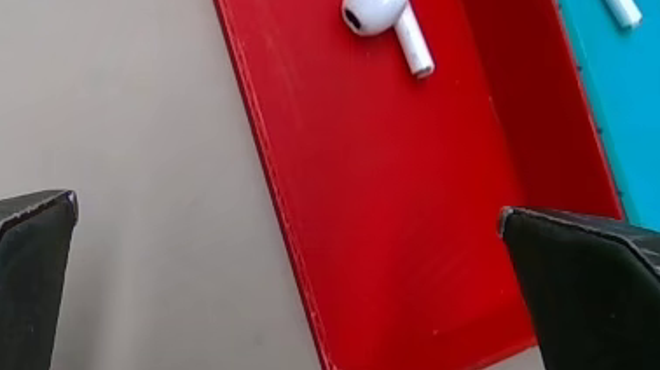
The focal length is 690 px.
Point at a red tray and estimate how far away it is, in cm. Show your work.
Pixel: (393, 168)
Endpoints: (245, 99), (555, 7)
Apparent span = sqrt((555 - 245)^2 + (99 - 7)^2) = 323 px
Physical span ≈ 7.9 cm
Depth = focal length * physical span / apparent span = 690 * 7.9 / 323 = 16.9 cm
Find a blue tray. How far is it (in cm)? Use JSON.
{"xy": [641, 91], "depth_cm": 20.5}
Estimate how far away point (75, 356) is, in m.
0.149
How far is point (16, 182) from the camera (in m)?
0.152
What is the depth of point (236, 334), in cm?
16.0
